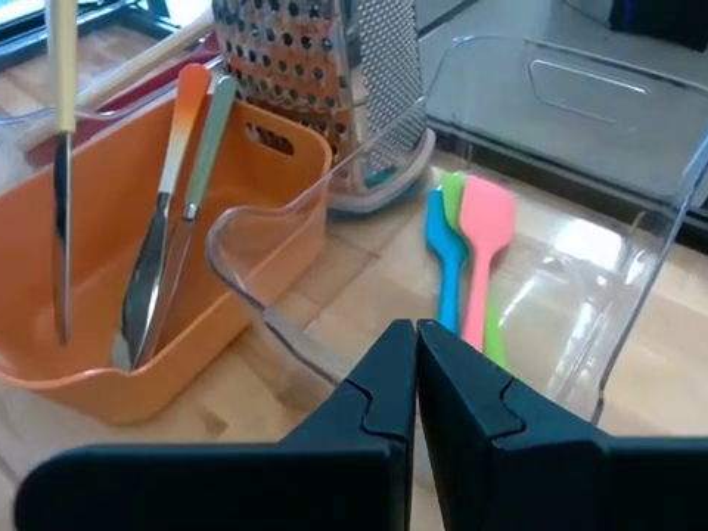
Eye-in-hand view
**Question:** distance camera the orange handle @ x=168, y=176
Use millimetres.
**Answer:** 315

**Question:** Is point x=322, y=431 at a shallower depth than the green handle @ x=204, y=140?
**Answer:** Yes.

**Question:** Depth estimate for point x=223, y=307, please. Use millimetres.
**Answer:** 263

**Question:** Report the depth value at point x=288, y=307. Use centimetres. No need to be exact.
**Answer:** 31

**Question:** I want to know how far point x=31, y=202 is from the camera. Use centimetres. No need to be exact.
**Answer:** 31

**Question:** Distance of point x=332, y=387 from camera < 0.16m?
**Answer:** No.

